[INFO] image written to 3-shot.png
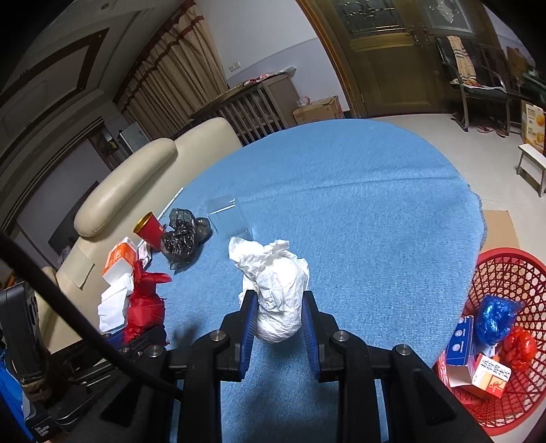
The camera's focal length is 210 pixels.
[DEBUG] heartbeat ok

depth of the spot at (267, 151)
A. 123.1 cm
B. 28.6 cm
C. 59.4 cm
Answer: C
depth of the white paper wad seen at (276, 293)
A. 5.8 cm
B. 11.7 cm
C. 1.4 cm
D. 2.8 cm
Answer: B
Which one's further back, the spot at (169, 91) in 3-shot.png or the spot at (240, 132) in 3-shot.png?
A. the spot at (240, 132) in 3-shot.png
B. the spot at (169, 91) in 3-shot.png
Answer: B
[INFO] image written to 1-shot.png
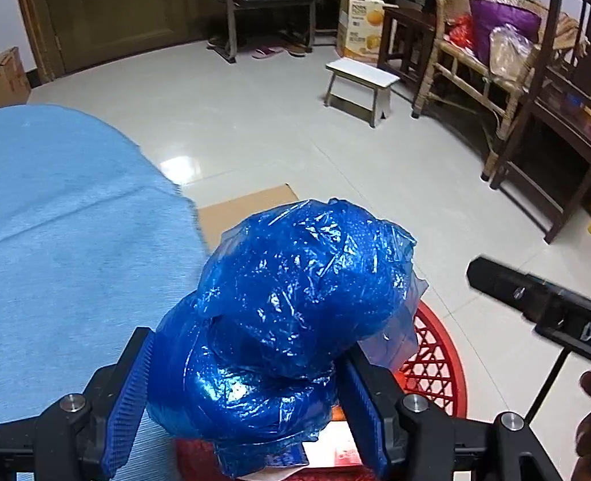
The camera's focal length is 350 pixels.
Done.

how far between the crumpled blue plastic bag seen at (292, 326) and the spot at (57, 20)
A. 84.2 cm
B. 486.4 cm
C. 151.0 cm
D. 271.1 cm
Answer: D
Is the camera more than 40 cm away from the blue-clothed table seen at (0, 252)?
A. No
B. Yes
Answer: A
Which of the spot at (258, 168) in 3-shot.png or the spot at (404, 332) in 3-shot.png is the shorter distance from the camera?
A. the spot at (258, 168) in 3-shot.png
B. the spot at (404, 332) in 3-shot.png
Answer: B
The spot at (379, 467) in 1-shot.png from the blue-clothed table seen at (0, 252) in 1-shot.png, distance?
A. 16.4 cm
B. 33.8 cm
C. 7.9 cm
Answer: B
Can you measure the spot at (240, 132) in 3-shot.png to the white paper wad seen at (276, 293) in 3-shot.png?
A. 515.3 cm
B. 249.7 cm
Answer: B
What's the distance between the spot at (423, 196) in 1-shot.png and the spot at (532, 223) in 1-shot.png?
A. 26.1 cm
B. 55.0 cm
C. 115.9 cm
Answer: B
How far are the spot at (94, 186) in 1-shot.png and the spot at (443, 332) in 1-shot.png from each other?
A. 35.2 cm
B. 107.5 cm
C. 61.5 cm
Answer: A
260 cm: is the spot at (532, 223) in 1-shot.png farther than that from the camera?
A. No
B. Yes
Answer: A
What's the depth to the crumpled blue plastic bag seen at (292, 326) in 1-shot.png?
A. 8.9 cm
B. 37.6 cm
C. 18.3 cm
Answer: A
